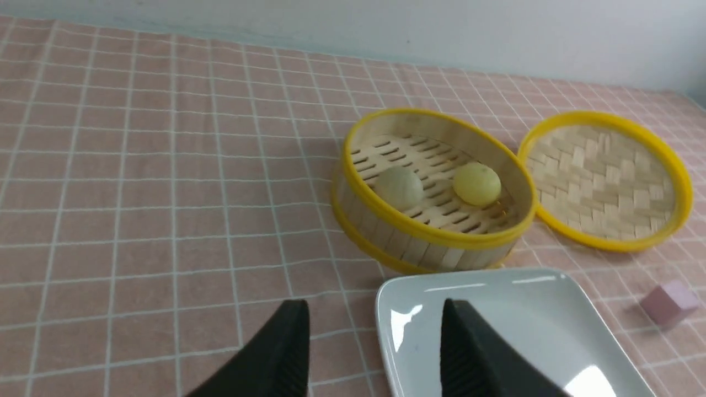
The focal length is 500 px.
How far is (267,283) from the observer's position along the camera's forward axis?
449mm

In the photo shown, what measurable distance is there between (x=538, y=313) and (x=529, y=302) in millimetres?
13

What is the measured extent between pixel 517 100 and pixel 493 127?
12.1 centimetres

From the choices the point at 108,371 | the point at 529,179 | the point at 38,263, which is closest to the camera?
the point at 108,371

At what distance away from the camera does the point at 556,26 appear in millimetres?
860

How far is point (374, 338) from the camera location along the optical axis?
432 millimetres

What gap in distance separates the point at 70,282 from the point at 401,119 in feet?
1.27

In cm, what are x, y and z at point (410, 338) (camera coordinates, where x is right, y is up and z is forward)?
(4.7, -11.6, 43.3)

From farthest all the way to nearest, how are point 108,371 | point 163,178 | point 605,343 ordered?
point 163,178
point 605,343
point 108,371

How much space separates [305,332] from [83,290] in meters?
0.36

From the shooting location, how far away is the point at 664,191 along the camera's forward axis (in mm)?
641

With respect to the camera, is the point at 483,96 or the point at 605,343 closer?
the point at 605,343

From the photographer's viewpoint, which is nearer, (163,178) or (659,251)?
(163,178)

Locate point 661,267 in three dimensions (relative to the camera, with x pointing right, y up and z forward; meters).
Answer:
(0.365, -0.076, 0.599)

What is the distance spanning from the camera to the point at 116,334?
1.261 ft

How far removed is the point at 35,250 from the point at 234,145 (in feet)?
0.74

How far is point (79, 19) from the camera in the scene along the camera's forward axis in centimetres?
66.7

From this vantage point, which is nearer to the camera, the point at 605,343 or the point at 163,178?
the point at 605,343

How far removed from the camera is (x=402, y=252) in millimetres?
471

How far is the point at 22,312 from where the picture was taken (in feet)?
1.24

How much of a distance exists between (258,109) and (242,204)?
6.82 inches

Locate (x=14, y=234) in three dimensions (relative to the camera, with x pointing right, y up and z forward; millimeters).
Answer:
(-291, -25, 425)

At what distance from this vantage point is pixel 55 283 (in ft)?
1.32
